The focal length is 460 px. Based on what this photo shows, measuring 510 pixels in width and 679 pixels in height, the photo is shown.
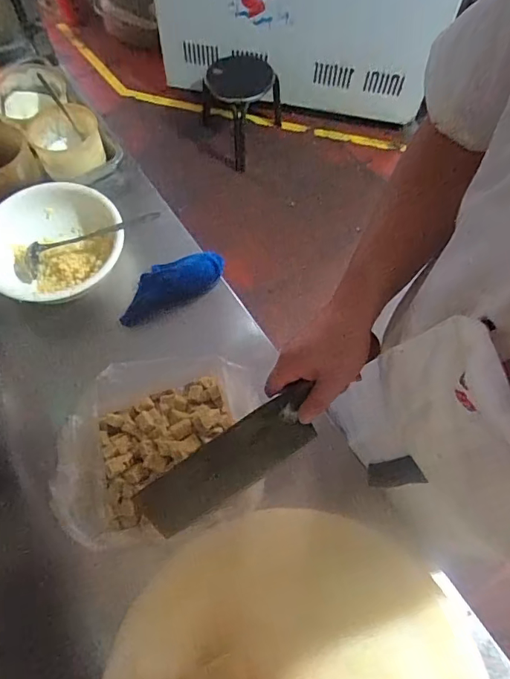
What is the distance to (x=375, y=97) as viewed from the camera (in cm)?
200.6

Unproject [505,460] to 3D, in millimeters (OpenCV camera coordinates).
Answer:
(186, 90, 346)

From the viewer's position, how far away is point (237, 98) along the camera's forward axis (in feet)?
6.444

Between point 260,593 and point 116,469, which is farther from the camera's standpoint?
point 116,469

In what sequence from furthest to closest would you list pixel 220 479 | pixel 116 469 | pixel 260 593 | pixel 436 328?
pixel 116 469, pixel 260 593, pixel 220 479, pixel 436 328

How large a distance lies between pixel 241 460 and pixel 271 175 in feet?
5.540

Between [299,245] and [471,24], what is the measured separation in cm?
156.6

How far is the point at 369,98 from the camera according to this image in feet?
6.605

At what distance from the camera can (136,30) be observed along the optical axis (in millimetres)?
2170

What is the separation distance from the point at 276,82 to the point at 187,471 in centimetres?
197.7

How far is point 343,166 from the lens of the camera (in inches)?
81.10

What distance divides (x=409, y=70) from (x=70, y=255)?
5.539ft

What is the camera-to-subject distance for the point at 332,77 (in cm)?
193.9

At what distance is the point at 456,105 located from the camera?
16.70 inches

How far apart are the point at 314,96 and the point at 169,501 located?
192.6 centimetres

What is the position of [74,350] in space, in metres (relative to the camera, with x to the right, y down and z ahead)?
(-0.373, 0.023, 0.941)

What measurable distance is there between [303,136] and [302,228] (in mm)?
446

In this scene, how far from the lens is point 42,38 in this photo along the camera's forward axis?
107.1 centimetres

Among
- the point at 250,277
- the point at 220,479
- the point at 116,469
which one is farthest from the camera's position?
the point at 250,277

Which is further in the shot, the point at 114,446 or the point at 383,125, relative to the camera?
the point at 383,125

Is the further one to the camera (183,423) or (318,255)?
(318,255)

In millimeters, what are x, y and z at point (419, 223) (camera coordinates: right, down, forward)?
(164, -115, 479)

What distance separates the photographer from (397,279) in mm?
496
